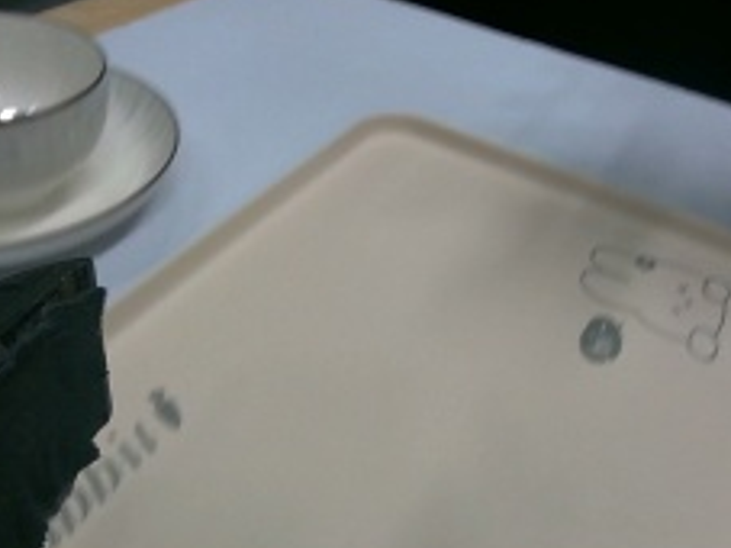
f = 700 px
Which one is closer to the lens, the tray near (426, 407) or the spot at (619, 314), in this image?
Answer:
The nearer to the camera, of the tray near (426, 407) and the spot at (619, 314), is the tray near (426, 407).
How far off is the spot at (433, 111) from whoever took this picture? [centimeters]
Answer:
Seen from the camera, the spot at (433, 111) lies at a depth of 47.6 centimeters.
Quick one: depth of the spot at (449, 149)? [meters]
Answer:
In this image, the depth of the spot at (449, 149) is roughly 0.432 meters.
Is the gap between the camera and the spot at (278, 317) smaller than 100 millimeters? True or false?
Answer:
false
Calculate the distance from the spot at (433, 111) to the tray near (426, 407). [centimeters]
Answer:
The straight-line distance between the spot at (433, 111) and the tray near (426, 407) is 25.7 centimeters.
